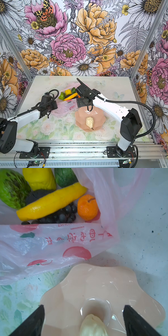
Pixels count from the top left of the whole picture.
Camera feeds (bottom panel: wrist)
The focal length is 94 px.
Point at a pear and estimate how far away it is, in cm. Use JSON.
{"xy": [92, 326], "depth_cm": 19.1}
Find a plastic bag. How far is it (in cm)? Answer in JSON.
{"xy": [40, 249], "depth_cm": 19.0}
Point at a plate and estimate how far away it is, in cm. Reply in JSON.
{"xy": [134, 291], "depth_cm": 20.1}
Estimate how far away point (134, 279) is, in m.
0.185
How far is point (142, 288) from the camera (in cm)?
24.5
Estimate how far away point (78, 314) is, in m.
0.246
